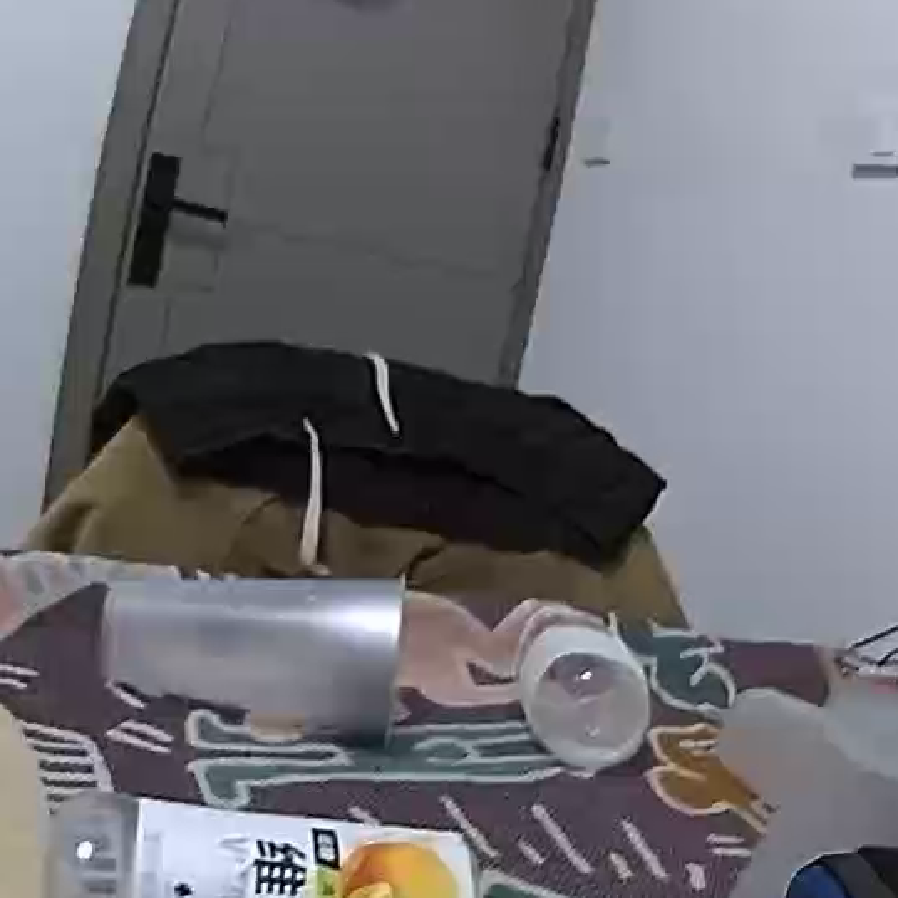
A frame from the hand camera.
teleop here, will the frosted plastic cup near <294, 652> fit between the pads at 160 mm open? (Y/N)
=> Y
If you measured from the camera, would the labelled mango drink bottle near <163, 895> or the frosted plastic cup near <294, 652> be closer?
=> the labelled mango drink bottle
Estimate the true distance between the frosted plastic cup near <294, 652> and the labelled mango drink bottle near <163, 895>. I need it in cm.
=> approx. 23.6 cm
